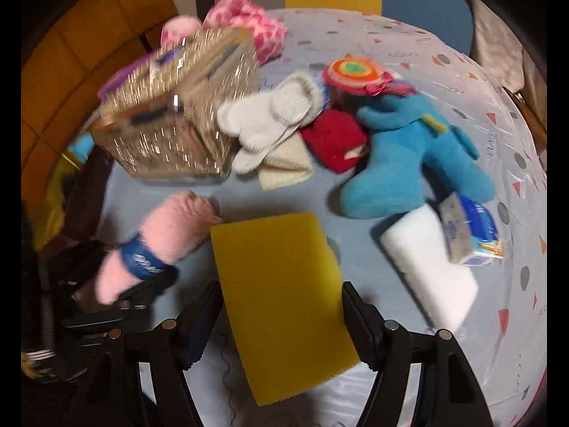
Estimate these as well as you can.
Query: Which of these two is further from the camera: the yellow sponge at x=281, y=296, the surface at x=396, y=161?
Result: the surface at x=396, y=161
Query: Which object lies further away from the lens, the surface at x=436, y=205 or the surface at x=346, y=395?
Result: the surface at x=436, y=205
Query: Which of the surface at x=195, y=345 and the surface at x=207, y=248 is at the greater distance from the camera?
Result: the surface at x=207, y=248
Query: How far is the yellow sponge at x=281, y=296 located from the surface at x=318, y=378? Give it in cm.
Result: around 4.8 cm
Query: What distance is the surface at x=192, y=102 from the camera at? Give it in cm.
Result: around 10.3 cm
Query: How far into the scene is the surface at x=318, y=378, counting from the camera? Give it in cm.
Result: around 7.7 cm
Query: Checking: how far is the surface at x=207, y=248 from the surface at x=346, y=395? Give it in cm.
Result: around 16.9 cm
